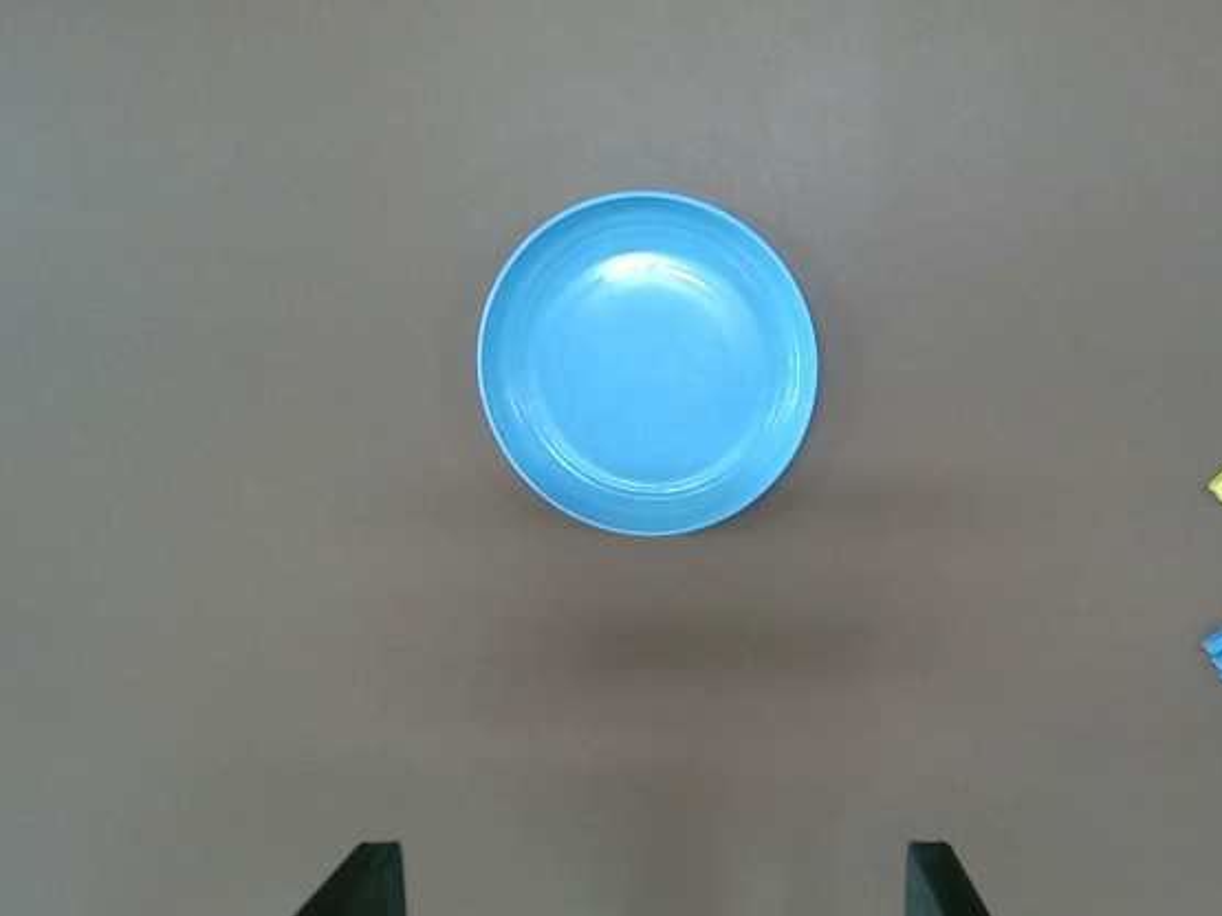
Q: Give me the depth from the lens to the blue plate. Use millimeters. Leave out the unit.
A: 511
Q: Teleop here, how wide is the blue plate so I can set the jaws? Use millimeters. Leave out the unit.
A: 198
